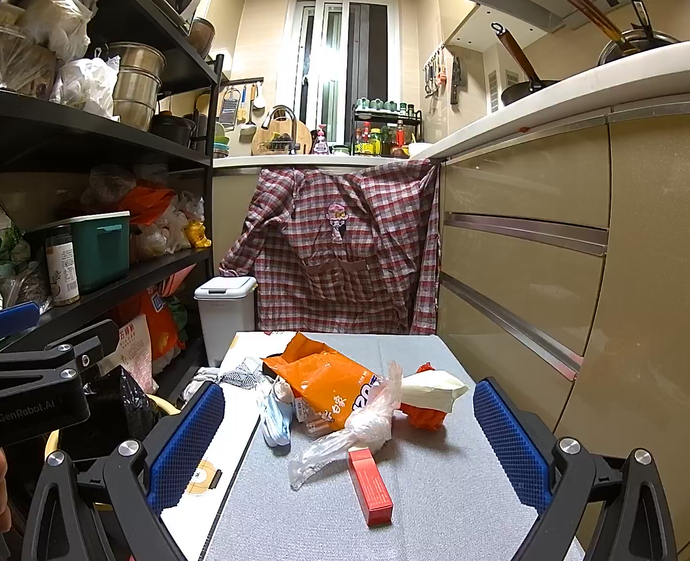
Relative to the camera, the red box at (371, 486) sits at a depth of twenty-seven centimetres.
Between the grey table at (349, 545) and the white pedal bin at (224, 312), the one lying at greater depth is the white pedal bin.
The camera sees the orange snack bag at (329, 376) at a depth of forty-two centimetres.
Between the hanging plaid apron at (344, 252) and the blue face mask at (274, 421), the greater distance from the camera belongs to the hanging plaid apron.
